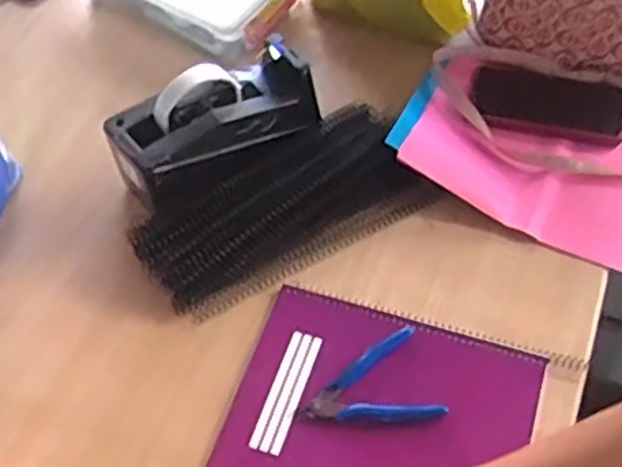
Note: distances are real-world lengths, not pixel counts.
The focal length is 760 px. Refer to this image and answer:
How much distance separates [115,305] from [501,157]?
0.421 m

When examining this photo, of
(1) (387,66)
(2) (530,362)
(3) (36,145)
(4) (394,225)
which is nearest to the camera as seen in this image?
(2) (530,362)

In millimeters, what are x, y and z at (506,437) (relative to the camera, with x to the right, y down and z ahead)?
(164, 171, 619)

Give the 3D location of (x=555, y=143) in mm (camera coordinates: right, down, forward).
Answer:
(260, -95, 798)

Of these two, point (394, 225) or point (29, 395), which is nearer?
point (29, 395)

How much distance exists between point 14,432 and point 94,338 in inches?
3.97

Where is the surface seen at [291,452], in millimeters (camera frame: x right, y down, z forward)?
(-16, 180, 620)

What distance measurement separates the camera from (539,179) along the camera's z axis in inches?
31.15

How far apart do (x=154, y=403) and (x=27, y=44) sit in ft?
1.615

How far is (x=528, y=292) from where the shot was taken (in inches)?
28.14

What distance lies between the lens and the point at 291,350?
0.681 meters

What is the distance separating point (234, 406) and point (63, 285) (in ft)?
0.674

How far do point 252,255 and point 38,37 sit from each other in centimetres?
40.6

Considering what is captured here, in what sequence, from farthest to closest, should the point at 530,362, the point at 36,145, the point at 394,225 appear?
the point at 36,145 > the point at 394,225 > the point at 530,362

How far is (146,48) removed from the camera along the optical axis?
3.018 ft

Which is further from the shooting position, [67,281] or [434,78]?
[434,78]

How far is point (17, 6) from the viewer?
973 mm

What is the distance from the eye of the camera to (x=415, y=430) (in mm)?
625

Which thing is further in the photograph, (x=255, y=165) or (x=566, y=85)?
(x=566, y=85)

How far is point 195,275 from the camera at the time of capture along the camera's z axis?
72.0cm

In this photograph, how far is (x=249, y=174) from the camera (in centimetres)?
78.3

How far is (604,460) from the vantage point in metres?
0.457

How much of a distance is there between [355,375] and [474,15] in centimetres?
46.6
